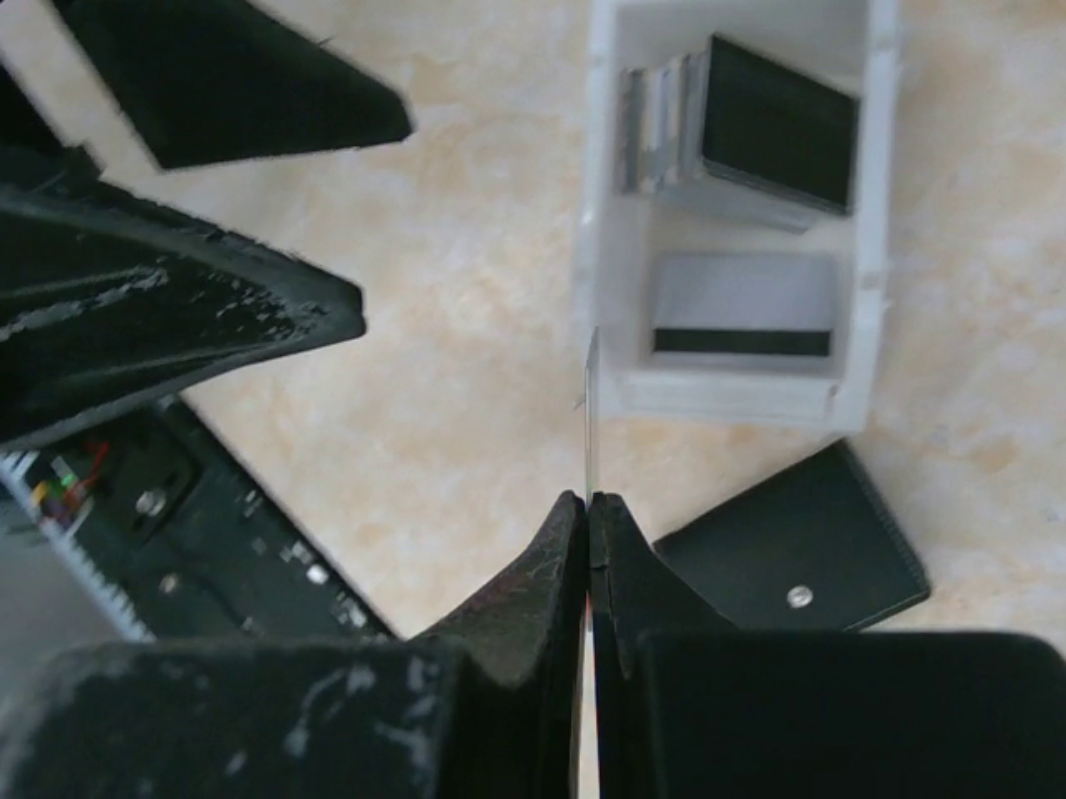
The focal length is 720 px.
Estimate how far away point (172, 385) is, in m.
0.146
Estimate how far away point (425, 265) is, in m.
0.399
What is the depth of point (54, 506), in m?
0.460
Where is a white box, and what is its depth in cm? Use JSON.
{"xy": [831, 37], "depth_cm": 30.9}
